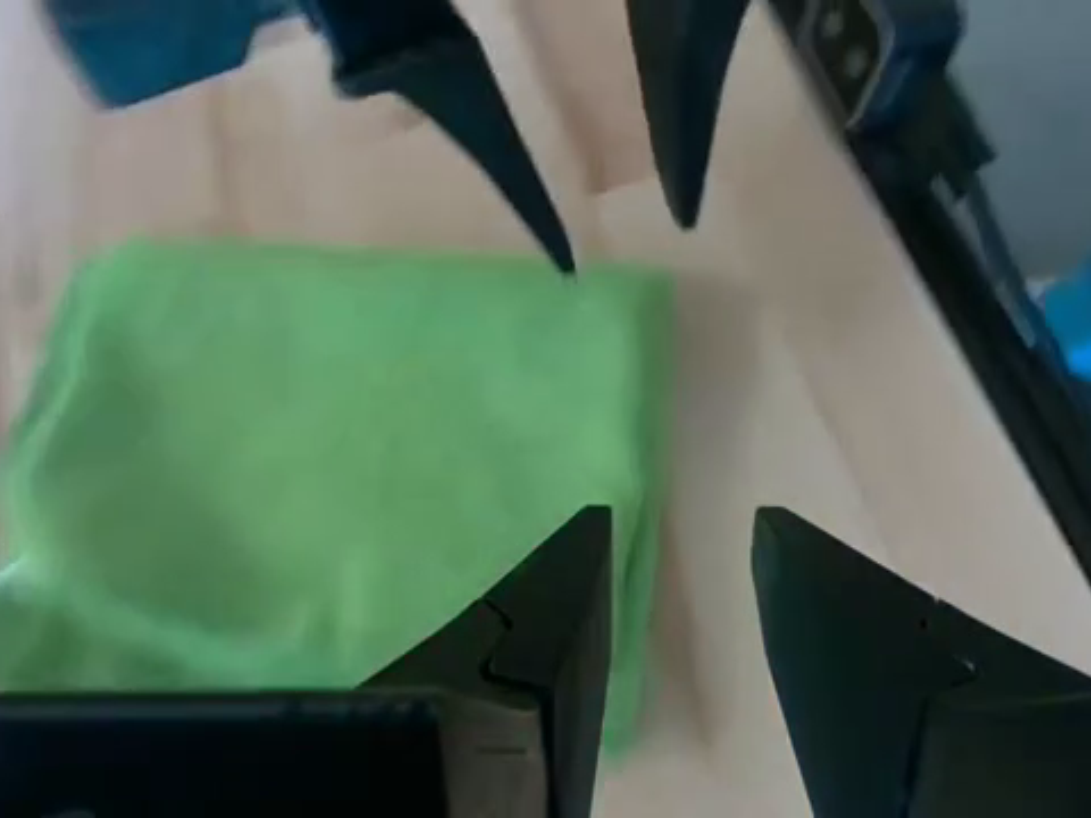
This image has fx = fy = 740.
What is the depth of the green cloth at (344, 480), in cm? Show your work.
True size ~ 22.7 cm
Endpoints: (7, 447), (659, 512)
Size in pixels = sqrt((659 - 7)**2 + (512 - 447)**2) = 655 px
Depth = focal length * true size / size in pixels = 740 * 22.7 / 655 = 25.6 cm
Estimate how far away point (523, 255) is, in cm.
26.4
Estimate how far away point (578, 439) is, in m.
0.24
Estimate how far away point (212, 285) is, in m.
0.27
